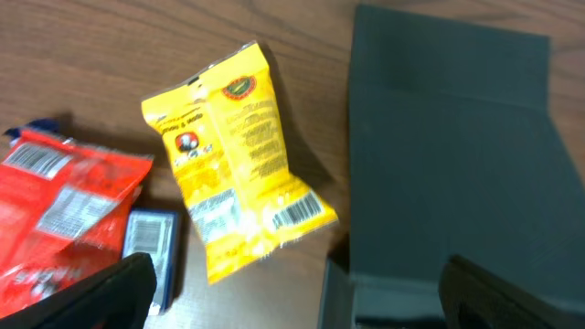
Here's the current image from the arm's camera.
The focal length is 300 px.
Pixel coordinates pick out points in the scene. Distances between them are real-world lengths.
Measure point (412,153) to point (392,276), straight line. roughly 0.101 metres
Which is nearer in depth, point (464,189) or point (392,276)? Point (392,276) is closer to the camera.
What's the range from the camera to point (126,233)? Around 0.229 metres.
Check whether the distance from the camera to point (232,68) exceeds 0.1 metres. Yes.
depth of point (412,153) Approximately 0.238 metres.
Estimate depth: point (252,90). Approximately 0.240 metres.
Determine whether point (530,288) is positioned at a distance of less than 0.1 metres from the camera. No.
